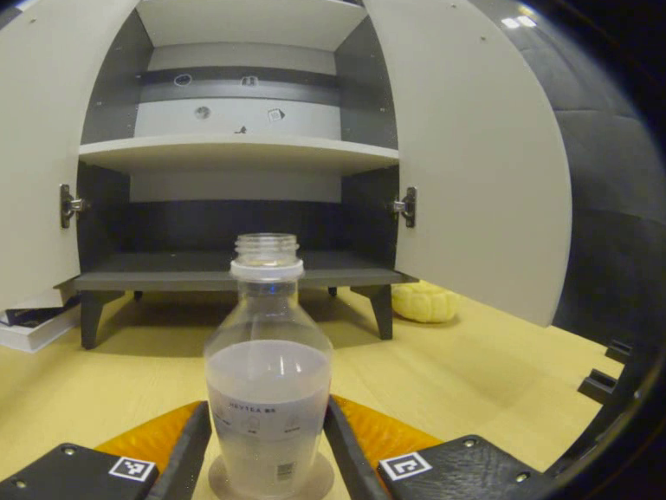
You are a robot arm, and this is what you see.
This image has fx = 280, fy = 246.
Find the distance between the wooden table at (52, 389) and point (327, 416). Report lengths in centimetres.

35.0 centimetres or so.

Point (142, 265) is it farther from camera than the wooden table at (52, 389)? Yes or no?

Yes

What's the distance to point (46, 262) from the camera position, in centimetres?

Somewhere near 18.9 centimetres.

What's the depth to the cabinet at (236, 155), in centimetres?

Approximately 36.2 centimetres.

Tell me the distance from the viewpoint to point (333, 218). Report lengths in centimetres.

That's 60.4 centimetres.

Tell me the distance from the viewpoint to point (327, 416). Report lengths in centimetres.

Its depth is about 12.2 centimetres.

